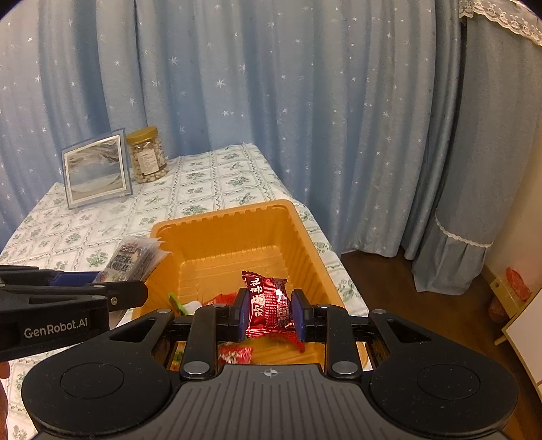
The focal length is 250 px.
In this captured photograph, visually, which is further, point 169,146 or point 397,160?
point 397,160

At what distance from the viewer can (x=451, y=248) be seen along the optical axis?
38.11 inches

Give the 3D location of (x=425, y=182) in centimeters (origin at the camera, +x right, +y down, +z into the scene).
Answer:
(76.0, -25.4, 105.7)

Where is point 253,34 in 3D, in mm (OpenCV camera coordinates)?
(-54, -636, 618)

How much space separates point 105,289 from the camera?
113 millimetres

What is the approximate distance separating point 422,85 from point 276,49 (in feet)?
2.02

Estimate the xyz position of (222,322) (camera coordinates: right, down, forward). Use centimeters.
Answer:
(-1.8, 3.3, 8.9)

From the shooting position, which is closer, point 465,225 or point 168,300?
point 168,300

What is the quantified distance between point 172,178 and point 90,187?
23.1cm

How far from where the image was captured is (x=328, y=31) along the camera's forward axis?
1.986 feet

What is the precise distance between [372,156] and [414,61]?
0.49m

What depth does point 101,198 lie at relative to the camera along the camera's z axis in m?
0.55

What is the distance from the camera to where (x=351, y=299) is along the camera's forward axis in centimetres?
30.3

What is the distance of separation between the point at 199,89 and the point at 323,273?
0.74 meters

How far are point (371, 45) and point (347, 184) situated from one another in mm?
594

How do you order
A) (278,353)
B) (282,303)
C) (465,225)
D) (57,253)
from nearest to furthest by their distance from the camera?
(282,303), (278,353), (57,253), (465,225)

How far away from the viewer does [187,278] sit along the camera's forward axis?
354 millimetres

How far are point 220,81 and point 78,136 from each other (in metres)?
0.53

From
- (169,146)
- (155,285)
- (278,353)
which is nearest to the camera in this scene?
(278,353)

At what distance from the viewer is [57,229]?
1.571ft

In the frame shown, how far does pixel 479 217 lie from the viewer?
0.82 meters

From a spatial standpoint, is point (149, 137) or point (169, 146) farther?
point (169, 146)

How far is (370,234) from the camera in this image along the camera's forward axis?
4.305ft
